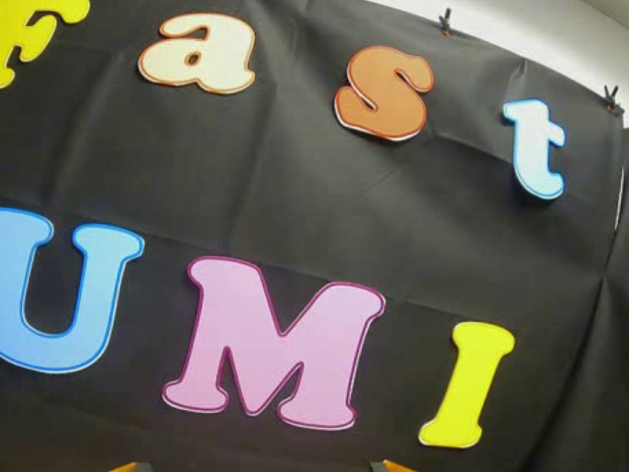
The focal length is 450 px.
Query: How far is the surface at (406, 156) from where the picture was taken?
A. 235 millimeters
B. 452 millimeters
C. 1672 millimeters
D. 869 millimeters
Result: D. 869 millimeters
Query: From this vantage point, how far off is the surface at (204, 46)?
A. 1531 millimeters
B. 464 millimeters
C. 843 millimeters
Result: C. 843 millimeters
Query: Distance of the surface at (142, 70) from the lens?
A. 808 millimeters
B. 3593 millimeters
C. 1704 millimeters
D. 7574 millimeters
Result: A. 808 millimeters
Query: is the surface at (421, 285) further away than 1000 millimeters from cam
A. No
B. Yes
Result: A. No
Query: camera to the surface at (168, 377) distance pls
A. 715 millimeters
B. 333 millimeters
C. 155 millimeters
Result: A. 715 millimeters
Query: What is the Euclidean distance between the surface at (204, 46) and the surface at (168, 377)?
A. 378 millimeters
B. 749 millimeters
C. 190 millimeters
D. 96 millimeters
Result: B. 749 millimeters
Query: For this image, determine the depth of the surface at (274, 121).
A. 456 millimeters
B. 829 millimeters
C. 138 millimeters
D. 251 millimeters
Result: B. 829 millimeters
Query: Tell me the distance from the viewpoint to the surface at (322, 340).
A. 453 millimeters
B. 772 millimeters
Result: B. 772 millimeters
